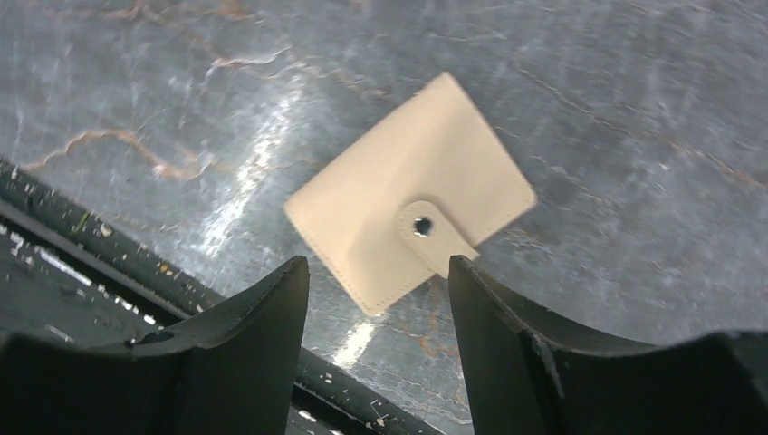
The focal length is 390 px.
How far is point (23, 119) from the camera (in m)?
0.209
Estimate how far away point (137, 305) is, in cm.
22.5
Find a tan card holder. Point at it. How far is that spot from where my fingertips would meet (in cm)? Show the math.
Where the fingertips would meet: at (378, 264), depth ≈ 14.9 cm
Tan card holder: at (425, 188), depth ≈ 19.2 cm
Ahead = object depth − fingertip depth = 19.2 − 14.9 = 4.3 cm
Right of the fingertips ≈ 2.2 cm
Down from the fingertips ≈ -3.2 cm
Total distance = √(ahead² + right² + down²) = √(4.3² + 2.2² + (-3.2)²) = 5.8 cm
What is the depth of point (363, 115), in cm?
20.2
